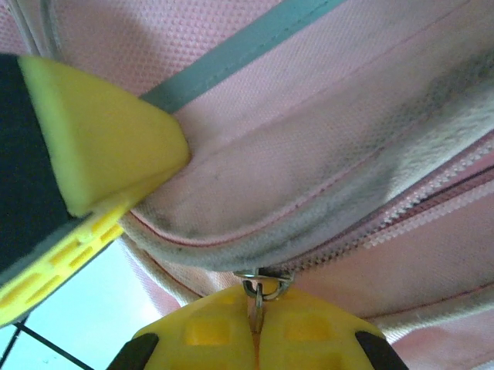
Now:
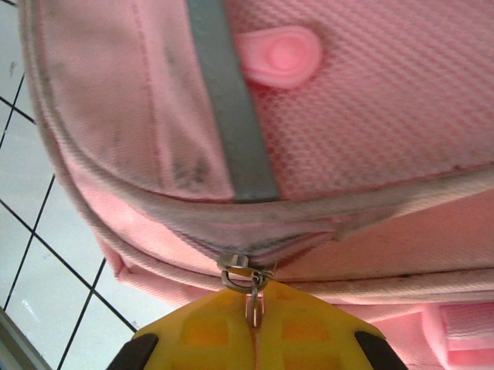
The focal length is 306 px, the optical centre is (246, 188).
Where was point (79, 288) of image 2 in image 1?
out of view
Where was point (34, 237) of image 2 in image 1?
[24, 332]
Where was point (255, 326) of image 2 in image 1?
on the gripper
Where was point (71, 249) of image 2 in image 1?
[99, 347]
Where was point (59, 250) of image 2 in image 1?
[77, 349]
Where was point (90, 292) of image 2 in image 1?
out of view
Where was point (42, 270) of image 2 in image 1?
out of view
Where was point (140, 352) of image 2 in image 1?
on the gripper
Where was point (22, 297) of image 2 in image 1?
out of view
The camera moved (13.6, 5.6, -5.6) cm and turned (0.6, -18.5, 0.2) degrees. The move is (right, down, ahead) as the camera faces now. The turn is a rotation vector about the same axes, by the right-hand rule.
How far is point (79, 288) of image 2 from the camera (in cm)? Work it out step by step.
Same point in image 1: out of view, so can't triangulate
Estimated depth ≈ 28.1 cm
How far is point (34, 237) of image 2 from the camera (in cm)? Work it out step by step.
Same point in image 1: (24, 332)
Lens distortion: small
Corrected for the turn = (24, 332) rotated by (-0.6, 18.5, -0.2) degrees = (150, 314)
Shift in x = 150 - 34 = 116 px
Pixels from centre = 150 - 246 = -96 px
Depth = (focal length × move right - pixels from centre × move ahead) / shift = (306 × 13.6 - (-96) × (-5.6)) / 116 = (4161.6 - 537.6) / 116 = 3624 / 116 = 31.2 cm
